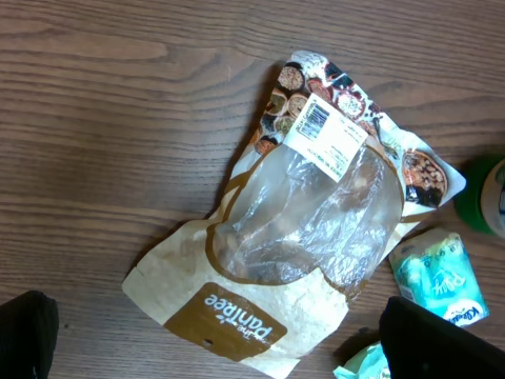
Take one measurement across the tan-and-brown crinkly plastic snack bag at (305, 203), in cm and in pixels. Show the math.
Physical span ≈ 21.3 cm
Opposite edges: (187, 339), (384, 114)
Span in pixels = √((384 − 187)² + (339 − 114)²) = 299 px
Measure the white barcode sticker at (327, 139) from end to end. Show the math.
Physical span ≈ 4.6 cm
Opposite edges: (297, 117), (352, 157)
Span in pixels = √((352 − 297)² + (157 − 117)²) = 68 px
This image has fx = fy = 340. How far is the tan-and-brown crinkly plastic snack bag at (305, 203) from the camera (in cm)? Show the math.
Distance from the camera = focal length × physical span ÷ span in pixels = 340 × 21.3 ÷ 299 = 24.2 cm
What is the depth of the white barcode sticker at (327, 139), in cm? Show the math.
Distance from the camera = focal length × physical span ÷ span in pixels = 340 × 4.6 ÷ 68 = 23.0 cm
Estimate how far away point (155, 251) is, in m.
0.245
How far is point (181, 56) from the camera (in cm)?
25.3
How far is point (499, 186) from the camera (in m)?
0.255
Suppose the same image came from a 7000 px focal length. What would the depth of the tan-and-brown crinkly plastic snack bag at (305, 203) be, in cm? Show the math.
Distance from the camera = focal length × physical span ÷ span in pixels = 7000 × 21.3 ÷ 299 = 498.7 cm
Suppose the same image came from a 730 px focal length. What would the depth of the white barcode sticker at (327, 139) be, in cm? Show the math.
Distance from the camera = focal length × physical span ÷ span in pixels = 730 × 4.6 ÷ 68 = 49.4 cm
